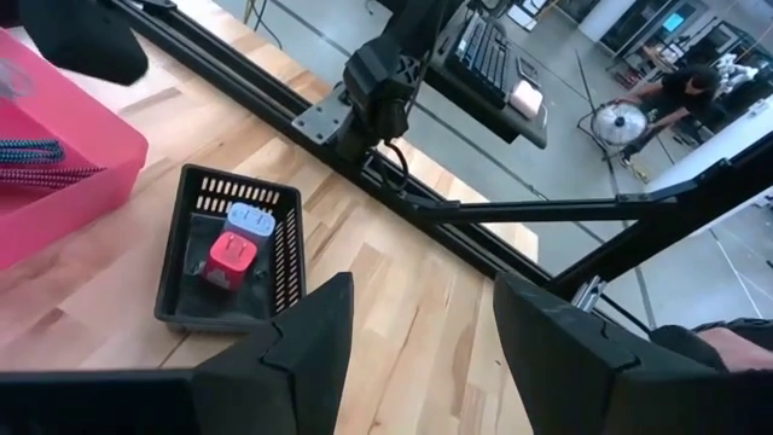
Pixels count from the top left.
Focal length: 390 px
The small pink charger block at x=232, y=251 and the pink tray at x=57, y=114 differ in distance from the gripper's fingertips, and the closer object is the small pink charger block.
Since the pink tray at x=57, y=114 won't move, the black basket at x=197, y=307 must go to the left in the image to meet it.
Sliding the black basket at x=197, y=307 over to the pink tray at x=57, y=114 would move it in the image in this vertical direction: up.
